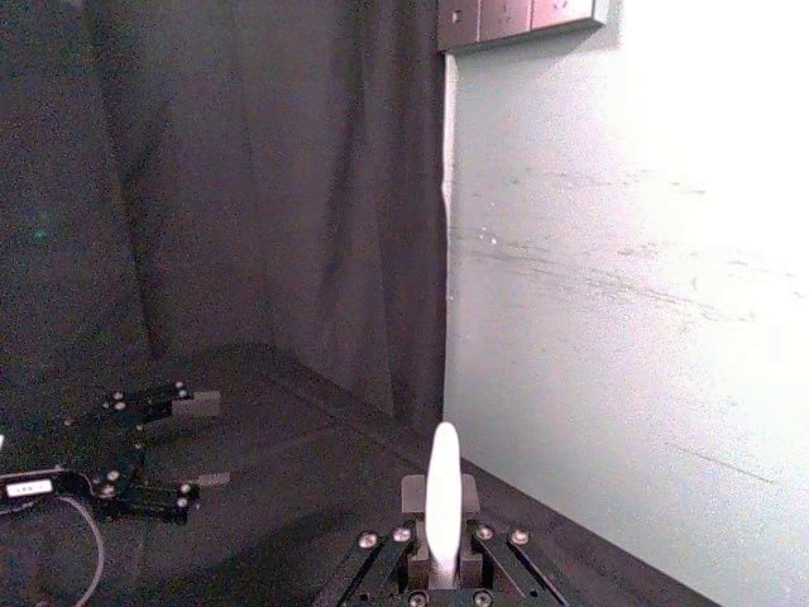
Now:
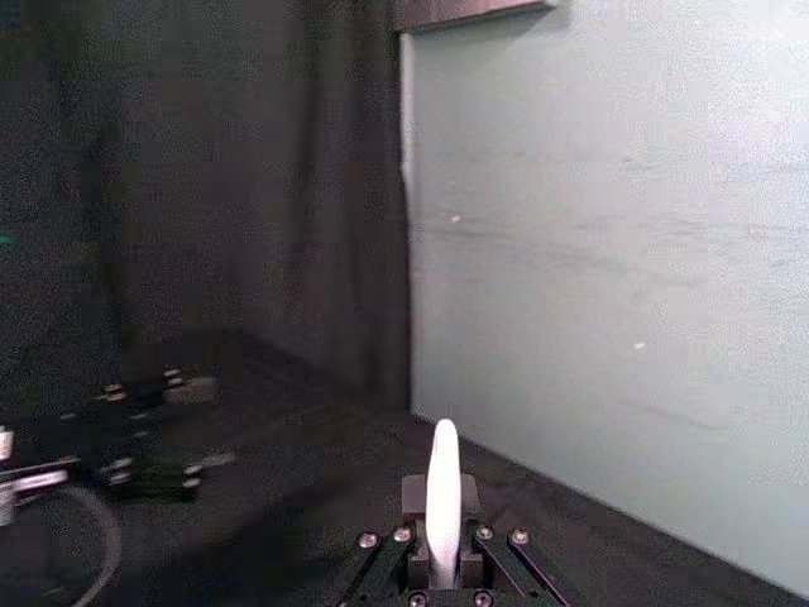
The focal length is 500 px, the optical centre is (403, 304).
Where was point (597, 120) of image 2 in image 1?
[646, 141]
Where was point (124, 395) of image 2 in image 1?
[124, 404]
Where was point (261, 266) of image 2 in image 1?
[293, 282]
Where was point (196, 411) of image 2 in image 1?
[214, 425]
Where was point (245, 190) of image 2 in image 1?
[282, 205]
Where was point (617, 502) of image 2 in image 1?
[660, 556]
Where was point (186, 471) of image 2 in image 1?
[182, 488]
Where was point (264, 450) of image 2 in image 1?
[277, 471]
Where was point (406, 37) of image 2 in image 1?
[450, 58]
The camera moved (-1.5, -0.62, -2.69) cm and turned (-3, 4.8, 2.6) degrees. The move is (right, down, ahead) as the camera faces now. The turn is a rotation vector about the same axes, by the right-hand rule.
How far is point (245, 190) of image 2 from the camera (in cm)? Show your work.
Match in image 1: (282, 205)
Lens distortion: small
Without the rotation = (282, 205) rotated by (3, -4.8, -2.6) degrees = (230, 181)
Shift in x = 230 - 245 = -15 px
Pixels from centre = 230 - 403 = -173 px
Depth = (focal length * move right - pixels from centre * move ahead) / shift = (500 * (-1.5) - (-173) * (-2.69)) / (-15) = (-750 - 465.37) / (-15) = -1215.37 / (-15) = 81.0 cm
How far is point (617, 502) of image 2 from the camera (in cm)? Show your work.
Match in image 1: (660, 556)
Lens distortion: small
Without the rotation = (660, 556) rotated by (3, -4.8, -2.6) degrees = (614, 505)
Shift in x = 614 - 617 = -3 px, too small to triangulate
Depth ~ 77.3 cm
